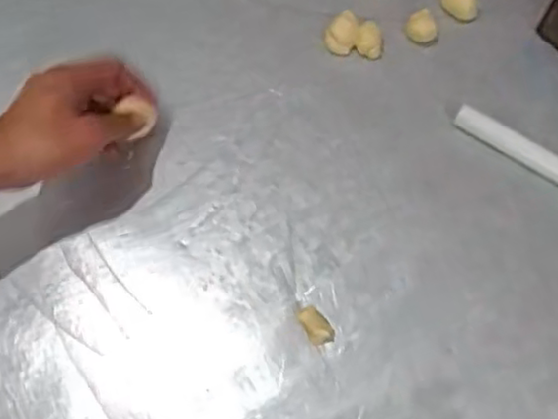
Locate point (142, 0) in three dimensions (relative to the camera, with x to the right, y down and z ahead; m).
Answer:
(-0.136, -0.209, 0.679)

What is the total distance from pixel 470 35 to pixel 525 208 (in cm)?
18.6

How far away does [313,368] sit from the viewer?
547 mm

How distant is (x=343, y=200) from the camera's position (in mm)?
597

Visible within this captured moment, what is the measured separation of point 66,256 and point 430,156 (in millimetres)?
336

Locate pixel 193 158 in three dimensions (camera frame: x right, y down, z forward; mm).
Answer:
(-78, -46, 609)

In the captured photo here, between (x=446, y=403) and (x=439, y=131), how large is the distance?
246 mm

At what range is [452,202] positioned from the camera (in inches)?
23.07

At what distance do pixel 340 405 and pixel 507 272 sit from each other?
0.183 m

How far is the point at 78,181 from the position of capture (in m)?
0.601

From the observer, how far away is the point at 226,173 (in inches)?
23.93

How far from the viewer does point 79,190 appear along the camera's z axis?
601 millimetres

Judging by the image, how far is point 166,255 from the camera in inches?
22.90

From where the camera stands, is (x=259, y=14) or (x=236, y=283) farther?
(x=259, y=14)

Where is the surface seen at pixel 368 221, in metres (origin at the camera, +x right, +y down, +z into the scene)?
(0.080, 0.011, 0.588)

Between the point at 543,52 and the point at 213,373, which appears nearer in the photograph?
the point at 213,373

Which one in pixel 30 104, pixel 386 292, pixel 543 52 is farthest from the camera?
pixel 543 52

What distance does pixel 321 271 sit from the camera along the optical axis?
57.7 cm

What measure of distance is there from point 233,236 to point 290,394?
0.145 metres

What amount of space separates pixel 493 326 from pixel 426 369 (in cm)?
6.8

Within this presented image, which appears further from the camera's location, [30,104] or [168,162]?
[168,162]

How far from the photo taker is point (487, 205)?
58.1cm

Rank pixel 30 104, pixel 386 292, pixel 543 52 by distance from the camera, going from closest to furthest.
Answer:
pixel 30 104 → pixel 386 292 → pixel 543 52
